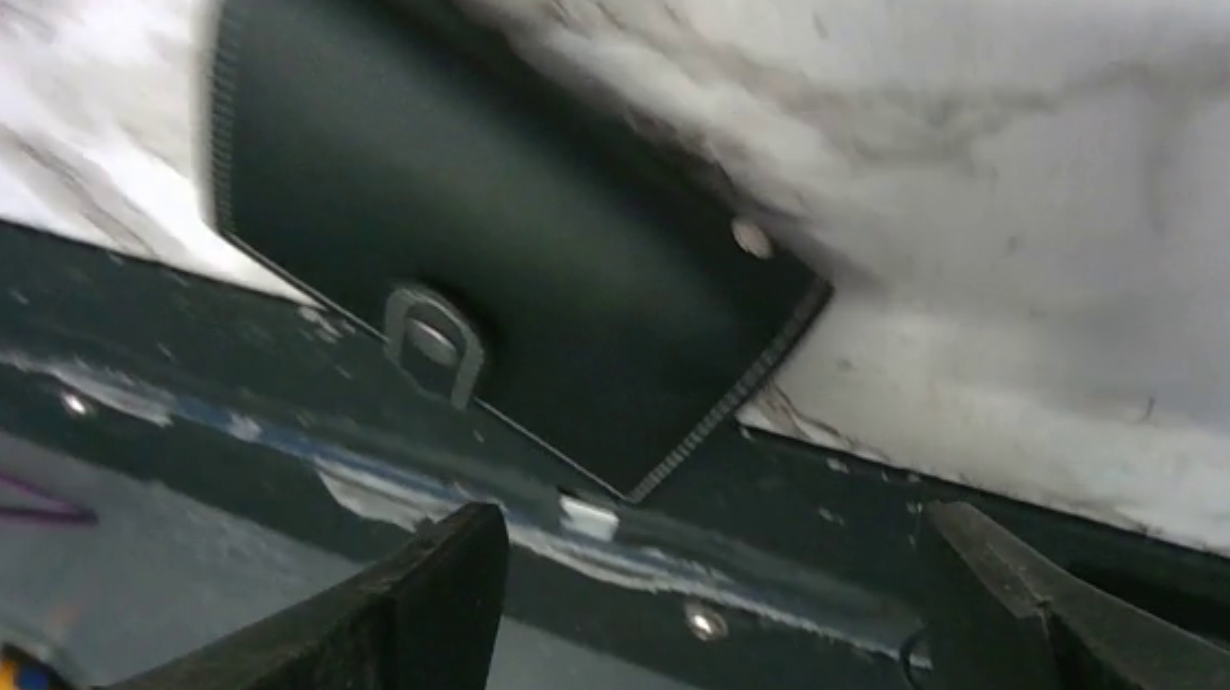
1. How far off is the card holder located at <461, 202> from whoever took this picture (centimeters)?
Somewhere near 15.5 centimeters.
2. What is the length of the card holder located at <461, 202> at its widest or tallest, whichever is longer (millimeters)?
I'd guess 102 millimeters.
